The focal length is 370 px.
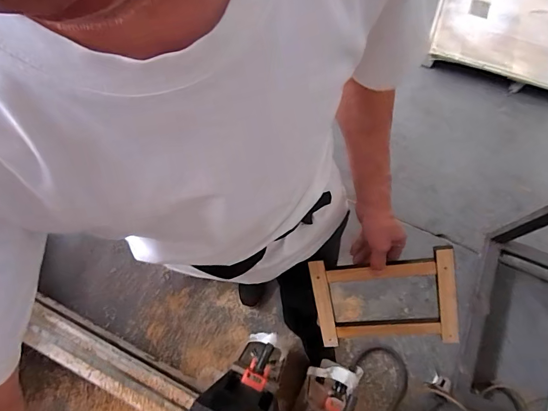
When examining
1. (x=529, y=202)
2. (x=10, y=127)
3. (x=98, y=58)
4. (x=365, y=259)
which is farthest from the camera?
(x=529, y=202)

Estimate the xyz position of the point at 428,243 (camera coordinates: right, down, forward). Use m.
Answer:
(0.672, 0.166, 1.583)

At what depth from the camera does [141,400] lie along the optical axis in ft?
3.52

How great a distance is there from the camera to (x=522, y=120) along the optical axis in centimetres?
188.2

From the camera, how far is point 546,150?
5.888ft

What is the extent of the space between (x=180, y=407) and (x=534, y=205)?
163.0 centimetres

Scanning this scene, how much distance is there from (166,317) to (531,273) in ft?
5.04

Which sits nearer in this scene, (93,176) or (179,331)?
(93,176)

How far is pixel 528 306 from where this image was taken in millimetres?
1510

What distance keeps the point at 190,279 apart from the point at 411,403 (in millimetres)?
974

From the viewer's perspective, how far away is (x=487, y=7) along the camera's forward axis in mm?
2095

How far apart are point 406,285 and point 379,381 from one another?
42.4 cm

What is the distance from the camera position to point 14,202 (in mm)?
226

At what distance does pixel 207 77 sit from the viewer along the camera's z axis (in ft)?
0.65

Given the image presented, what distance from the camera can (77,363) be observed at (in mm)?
1104

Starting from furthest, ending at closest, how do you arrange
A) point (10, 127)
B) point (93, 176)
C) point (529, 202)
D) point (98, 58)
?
point (529, 202) > point (93, 176) > point (10, 127) > point (98, 58)

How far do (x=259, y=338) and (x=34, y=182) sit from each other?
3.061 feet

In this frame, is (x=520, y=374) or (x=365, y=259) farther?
(x=520, y=374)

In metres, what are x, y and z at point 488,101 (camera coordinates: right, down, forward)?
(1.144, -0.556, 1.934)

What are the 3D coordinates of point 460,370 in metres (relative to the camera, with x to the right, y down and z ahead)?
(0.665, 0.590, 1.295)

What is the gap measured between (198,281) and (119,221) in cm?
125.0

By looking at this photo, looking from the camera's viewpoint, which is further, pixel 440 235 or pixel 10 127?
pixel 440 235

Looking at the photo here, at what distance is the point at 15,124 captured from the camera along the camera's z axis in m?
0.19
